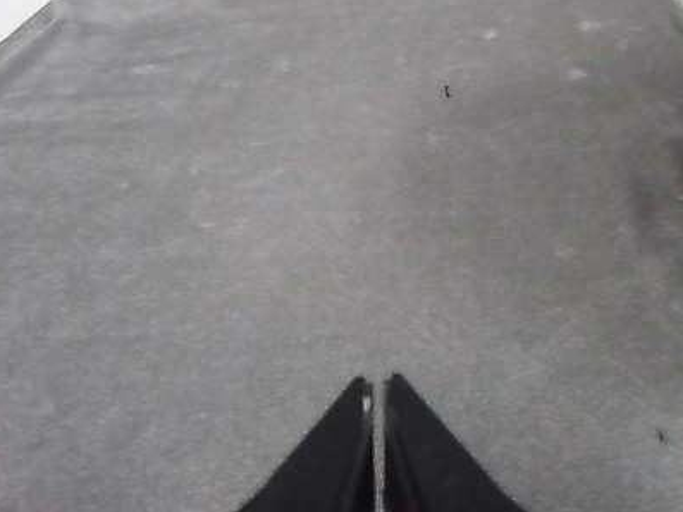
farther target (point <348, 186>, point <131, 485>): point <348, 186>
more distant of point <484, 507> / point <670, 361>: point <670, 361>
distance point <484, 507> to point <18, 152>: 453 millimeters
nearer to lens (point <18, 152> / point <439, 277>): point <439, 277>
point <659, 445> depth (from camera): 248 millimeters
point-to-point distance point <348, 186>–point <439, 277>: 90 millimeters
